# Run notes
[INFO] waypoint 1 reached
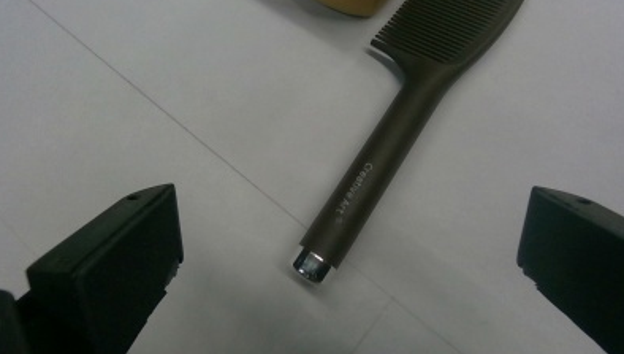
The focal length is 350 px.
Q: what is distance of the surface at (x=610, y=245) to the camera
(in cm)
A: 6.7 cm
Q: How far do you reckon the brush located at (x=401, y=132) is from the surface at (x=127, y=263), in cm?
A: 11.8 cm
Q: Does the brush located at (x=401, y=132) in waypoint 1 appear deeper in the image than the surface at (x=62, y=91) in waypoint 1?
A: no
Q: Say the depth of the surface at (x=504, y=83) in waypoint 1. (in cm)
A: 16.9 cm
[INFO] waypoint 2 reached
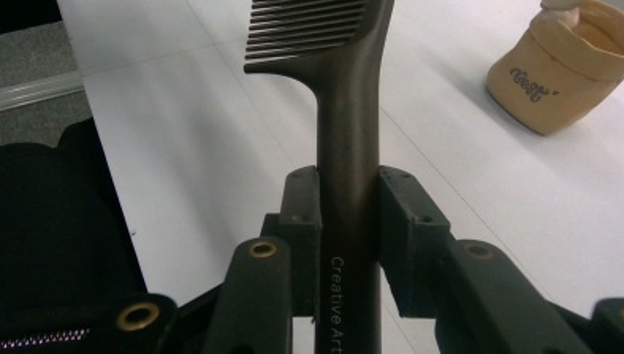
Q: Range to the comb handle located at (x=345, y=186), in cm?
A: 8.4 cm
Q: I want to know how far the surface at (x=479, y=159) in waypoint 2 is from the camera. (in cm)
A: 26.0 cm
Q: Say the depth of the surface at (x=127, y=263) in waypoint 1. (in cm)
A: 6.8 cm
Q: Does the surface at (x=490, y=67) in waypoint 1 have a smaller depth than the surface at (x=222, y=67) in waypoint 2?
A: yes
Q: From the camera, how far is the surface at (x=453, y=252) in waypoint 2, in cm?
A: 6.7 cm
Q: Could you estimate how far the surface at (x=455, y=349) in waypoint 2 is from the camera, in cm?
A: 6.3 cm
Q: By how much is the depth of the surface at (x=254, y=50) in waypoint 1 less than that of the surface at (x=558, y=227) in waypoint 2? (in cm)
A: 4.7 cm
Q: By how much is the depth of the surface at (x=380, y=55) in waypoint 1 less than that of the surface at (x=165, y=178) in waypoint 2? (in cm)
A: 4.6 cm
